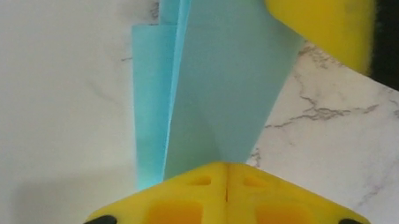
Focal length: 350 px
For the fingertips to be even with the folded teal paper at (225, 41), the arm must advance 0.7 inches.
The lateral and vertical move bringing the gripper in line with the folded teal paper at (225, 41) is 0.0 inches to the left and 1.4 inches up.
